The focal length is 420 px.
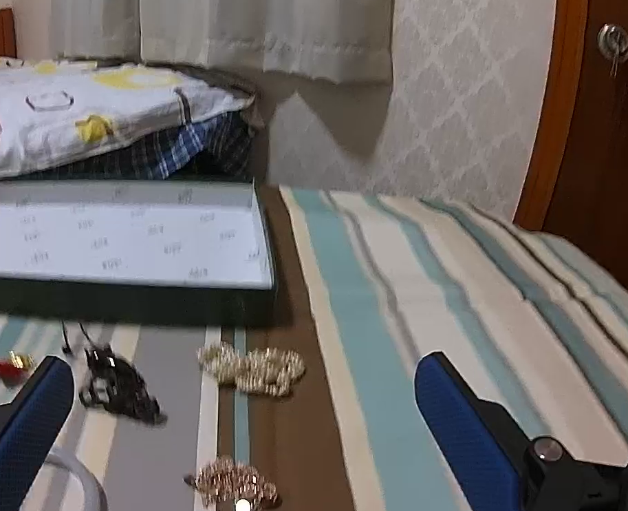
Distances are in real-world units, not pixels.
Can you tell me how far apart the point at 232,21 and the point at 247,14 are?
0.042 metres

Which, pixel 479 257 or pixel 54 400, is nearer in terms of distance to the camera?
pixel 54 400

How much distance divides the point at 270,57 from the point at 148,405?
96.9 cm

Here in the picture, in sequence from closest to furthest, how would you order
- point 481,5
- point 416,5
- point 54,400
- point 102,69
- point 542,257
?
point 54,400
point 542,257
point 481,5
point 416,5
point 102,69

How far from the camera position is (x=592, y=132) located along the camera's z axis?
671mm

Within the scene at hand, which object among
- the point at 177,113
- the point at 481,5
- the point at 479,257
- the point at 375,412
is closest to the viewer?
the point at 375,412

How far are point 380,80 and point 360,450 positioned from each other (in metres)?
0.829

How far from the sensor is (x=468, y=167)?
0.858m

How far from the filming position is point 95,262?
337mm

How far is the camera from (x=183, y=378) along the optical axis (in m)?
0.244

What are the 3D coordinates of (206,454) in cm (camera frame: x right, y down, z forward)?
(-5.3, 10.6, 19.9)

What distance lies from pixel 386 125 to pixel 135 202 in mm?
658

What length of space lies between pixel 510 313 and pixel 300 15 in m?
0.800

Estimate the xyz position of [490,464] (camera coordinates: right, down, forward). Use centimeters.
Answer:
(3.9, 4.3, 7.6)

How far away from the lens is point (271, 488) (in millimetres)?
186

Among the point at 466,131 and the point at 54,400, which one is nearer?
the point at 54,400

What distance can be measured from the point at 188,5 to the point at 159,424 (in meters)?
1.126

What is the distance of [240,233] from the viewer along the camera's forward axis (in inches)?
16.56

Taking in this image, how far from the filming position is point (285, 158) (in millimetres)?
1127

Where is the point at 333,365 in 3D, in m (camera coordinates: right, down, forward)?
(0.015, 0.073, 0.275)

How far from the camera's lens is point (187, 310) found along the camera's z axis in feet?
0.915

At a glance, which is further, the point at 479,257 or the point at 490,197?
the point at 490,197

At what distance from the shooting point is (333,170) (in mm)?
1055
